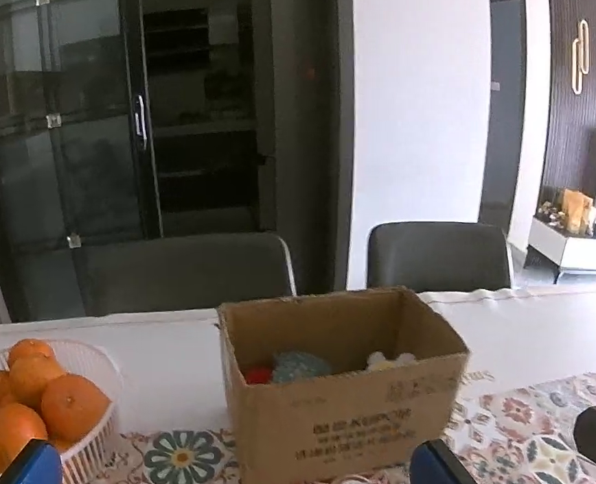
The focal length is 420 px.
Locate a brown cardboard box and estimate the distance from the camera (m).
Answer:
[344, 406], 0.363 m

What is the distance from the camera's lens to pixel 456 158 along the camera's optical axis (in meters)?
1.648

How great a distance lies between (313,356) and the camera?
0.487m

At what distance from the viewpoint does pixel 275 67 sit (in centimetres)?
161.9

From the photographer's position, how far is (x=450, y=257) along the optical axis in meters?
0.888

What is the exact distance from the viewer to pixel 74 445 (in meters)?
0.339

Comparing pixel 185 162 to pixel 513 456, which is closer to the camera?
pixel 513 456

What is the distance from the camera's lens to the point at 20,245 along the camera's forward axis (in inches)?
59.62

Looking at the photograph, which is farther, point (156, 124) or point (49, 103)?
point (156, 124)

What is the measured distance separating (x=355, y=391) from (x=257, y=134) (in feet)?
5.088

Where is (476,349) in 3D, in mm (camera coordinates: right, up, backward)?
(306, -167, -651)

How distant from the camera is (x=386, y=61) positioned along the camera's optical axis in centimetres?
145.6

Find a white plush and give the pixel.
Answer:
(375,359)

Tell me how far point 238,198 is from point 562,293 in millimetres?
1412

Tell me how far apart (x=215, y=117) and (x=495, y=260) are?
4.104 ft

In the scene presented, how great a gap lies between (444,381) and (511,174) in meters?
3.112

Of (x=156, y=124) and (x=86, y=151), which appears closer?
(x=86, y=151)

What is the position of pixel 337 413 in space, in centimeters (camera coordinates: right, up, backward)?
(3.9, -15.5, -36.4)

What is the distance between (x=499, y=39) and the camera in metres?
2.856
